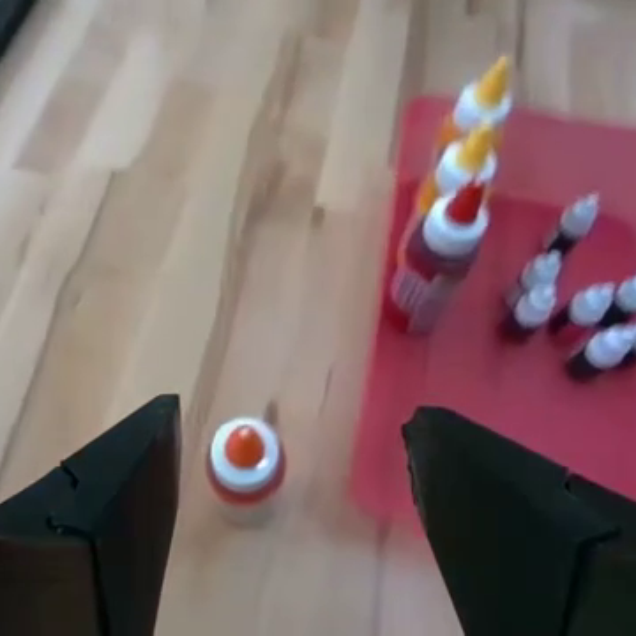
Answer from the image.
You're looking through the wrist camera. How would you move to aim straight at the orange-capped food coloring bottle at column 246, row 465?
A: left 0.01 m; down 0.08 m B: left 0.01 m; up 0.08 m
A

In this wrist-cam shot, is the larger red bottle at column 439, row 249 right of the fingers?
A: No B: Yes
B

What is the projected distance from the fingertips to the larger red bottle at column 439, row 249 along the approach direction?
A: 0.18 m B: 0.26 m
A

How far in the gripper's pointing direction does the orange-capped food coloring bottle at column 246, row 465 lie beyond the fingertips?
A: 0.11 m B: 0.82 m C: 0.42 m D: 0.21 m
A

